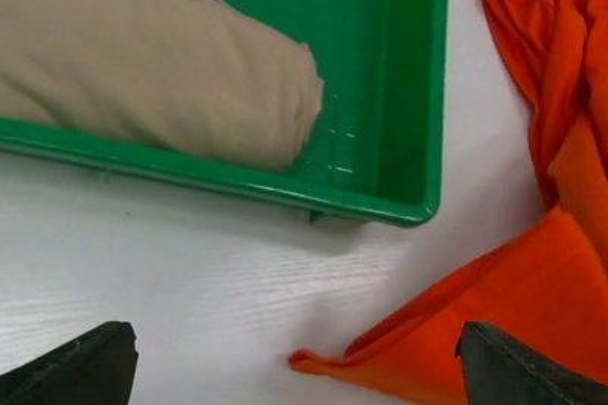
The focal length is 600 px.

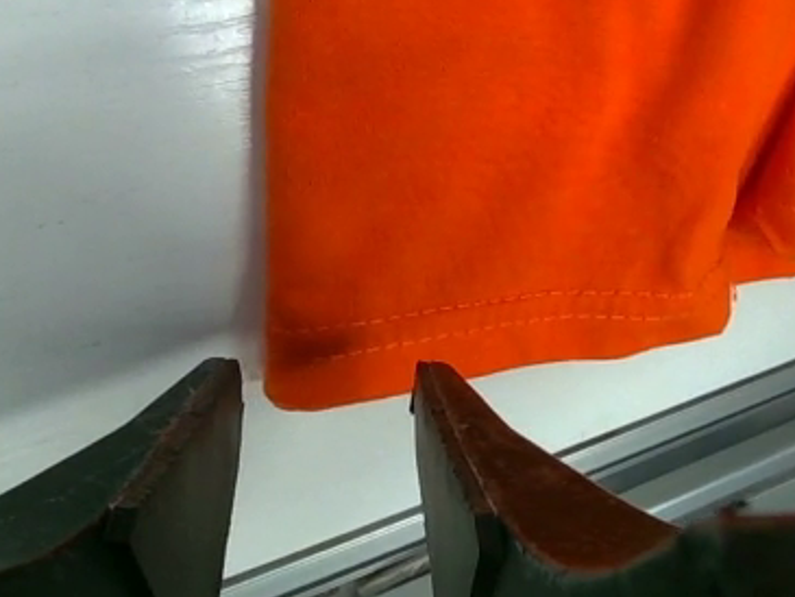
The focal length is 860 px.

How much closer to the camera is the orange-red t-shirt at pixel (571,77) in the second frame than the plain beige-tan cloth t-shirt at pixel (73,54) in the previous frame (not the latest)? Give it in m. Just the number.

0.127

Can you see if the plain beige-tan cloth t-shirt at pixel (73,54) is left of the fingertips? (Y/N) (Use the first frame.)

Y

